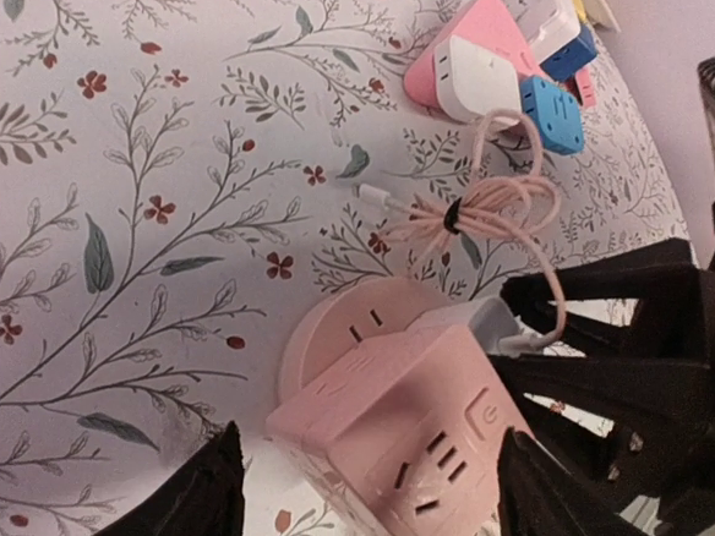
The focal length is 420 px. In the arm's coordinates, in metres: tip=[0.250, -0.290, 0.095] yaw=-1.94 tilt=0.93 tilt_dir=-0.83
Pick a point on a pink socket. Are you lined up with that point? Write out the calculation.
Pink socket: pixel (398, 432)
Where the gripper would land if it went straight down: (364, 452)
Gap right in the image: about 0.010 m
Gap up in the image: about 0.005 m
Image right, in the arm's axes = (cos(yaw), sin(yaw)) = (cos(-1.94), sin(-1.94)) = (-0.361, -0.933)
Image up, in the arm's axes = (-sin(yaw), cos(yaw)) = (0.933, -0.361)
Move = gap right * image right + gap up * image up = 0.010 * (-0.361, -0.933) + 0.005 * (0.933, -0.361) = (0.001, -0.011) m
Target = tip + move = (0.250, -0.290) + (0.001, -0.011) = (0.251, -0.301) m
Length of the move = sqrt(0.001^2 + (-0.011)^2) = 0.011 m
Lined up (within 0.02 m)? 0.011 < 0.02, so yes
